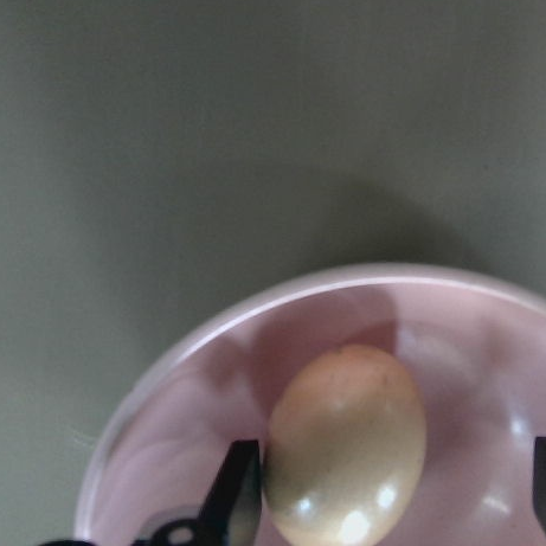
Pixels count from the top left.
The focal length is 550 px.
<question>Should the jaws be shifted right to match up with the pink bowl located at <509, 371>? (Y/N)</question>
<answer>Y</answer>
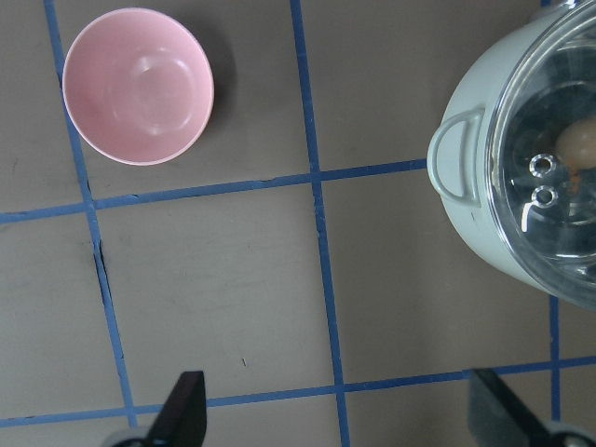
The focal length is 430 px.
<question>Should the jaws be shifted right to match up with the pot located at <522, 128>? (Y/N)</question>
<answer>Y</answer>
